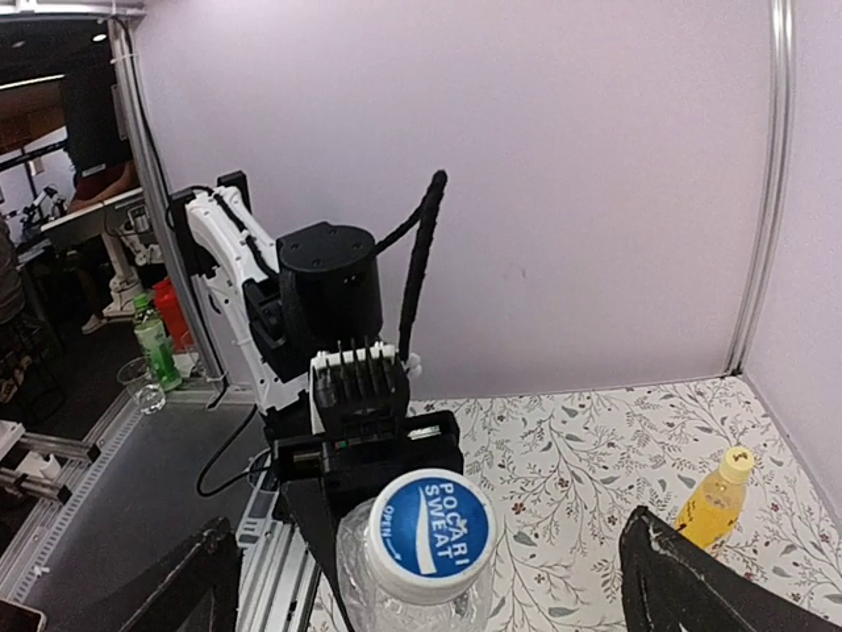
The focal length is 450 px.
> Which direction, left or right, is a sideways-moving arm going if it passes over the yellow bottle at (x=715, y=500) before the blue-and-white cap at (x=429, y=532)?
left
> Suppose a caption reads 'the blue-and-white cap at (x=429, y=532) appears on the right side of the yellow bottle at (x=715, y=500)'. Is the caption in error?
yes
